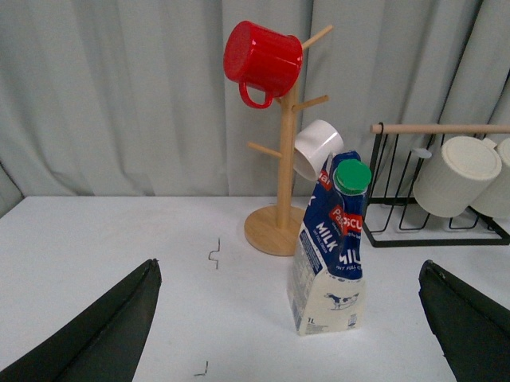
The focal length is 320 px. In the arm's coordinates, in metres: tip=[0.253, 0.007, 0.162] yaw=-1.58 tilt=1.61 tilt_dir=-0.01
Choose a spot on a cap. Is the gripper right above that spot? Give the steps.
Cap: at (353, 174)
Spot straight below the gripper: below the image
Error right in the image ≈ 0.076 m
Error up in the image ≈ 0.172 m
Image right, in the arm's axes = (cos(yaw), sin(yaw)) = (cos(-1.58), sin(-1.58)) = (-0.009, -1.000)
Image up, in the arm's axes = (-sin(yaw), cos(yaw)) = (1.000, -0.009)
Move = error right × image right + error up × image up = 0.076 × (-0.009, -1.000) + 0.172 × (1.000, -0.009) = (0.171, -0.078) m
New position = tip + move = (0.253, 0.007) + (0.171, -0.078) = (0.424, -0.071) m
Length of the move = √(0.171² + (-0.078)²) = 0.188 m
Lined up (within 0.02 m)? 0.188 ≥ 0.02, so no
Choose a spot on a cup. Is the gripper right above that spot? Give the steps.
Cup: at (263, 59)
Spot straight below the gripper: below the image
Error right in the image ≈ -0.001 m
Error up in the image ≈ 0.294 m
Image right, in the arm's axes = (cos(yaw), sin(yaw)) = (cos(-1.58), sin(-1.58)) = (-0.009, -1.000)
Image up, in the arm's axes = (-sin(yaw), cos(yaw)) = (1.000, -0.009)
Move = error right × image right + error up × image up = -0.001 × (-0.009, -1.000) + 0.294 × (1.000, -0.009) = (0.294, -0.002) m
New position = tip + move = (0.253, 0.007) + (0.294, -0.002) = (0.547, 0.005) m
Length of the move = √(0.294² + (-0.002)²) = 0.294 m
Lined up (within 0.02 m)? 0.294 ≥ 0.02, so no
